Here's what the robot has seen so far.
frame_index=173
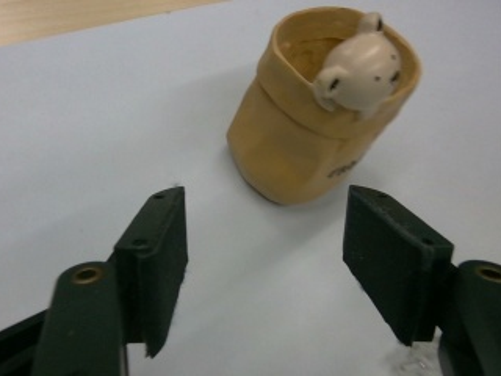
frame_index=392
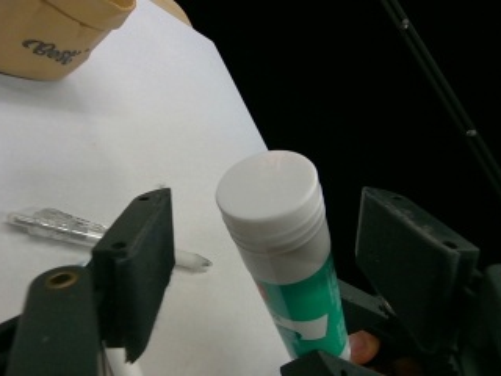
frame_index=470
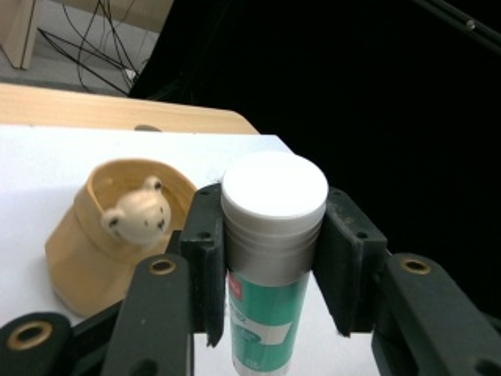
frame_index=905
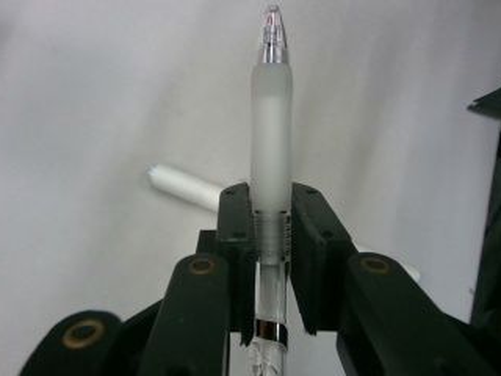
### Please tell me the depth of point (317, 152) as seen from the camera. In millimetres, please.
roughly 195mm

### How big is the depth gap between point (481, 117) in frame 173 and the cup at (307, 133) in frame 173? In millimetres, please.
roughly 133mm

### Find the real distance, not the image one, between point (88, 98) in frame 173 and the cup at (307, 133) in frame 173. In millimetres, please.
roughly 147mm

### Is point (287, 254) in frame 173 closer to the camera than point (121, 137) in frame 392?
yes

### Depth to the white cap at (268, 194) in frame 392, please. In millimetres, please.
roughly 85mm

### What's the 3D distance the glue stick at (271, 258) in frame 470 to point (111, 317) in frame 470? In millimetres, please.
roughly 40mm

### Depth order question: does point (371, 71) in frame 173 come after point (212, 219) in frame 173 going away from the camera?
no

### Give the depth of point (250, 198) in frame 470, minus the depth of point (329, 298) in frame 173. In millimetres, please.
-91mm

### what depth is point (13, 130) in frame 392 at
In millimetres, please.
roughly 185mm

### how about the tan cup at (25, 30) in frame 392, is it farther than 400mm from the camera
no

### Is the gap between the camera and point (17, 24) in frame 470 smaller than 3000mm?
yes

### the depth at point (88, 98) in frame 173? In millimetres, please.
roughly 213mm

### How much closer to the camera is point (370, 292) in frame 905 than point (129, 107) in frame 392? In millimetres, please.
230mm

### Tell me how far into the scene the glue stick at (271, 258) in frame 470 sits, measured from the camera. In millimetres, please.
roughly 88mm

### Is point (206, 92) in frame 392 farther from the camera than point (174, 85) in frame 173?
yes

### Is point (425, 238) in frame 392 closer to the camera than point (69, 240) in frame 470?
yes

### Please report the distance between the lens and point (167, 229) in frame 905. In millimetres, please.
roughly 171mm

